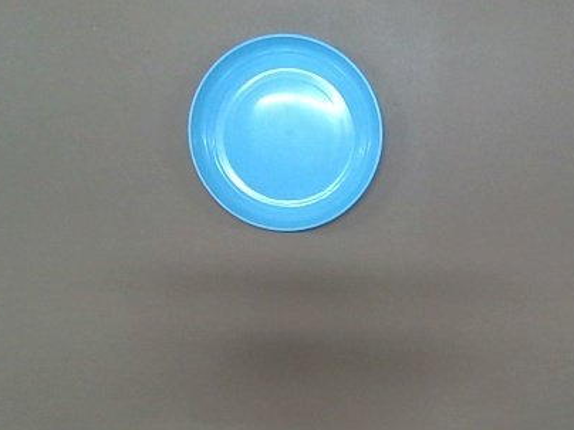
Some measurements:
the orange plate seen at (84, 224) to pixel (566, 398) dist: No orange plate in this image.
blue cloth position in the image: Not in this picture.
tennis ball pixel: No tennis ball visible.
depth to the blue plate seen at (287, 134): 584 mm.
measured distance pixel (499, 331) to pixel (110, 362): 441 mm.
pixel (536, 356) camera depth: 592 mm.
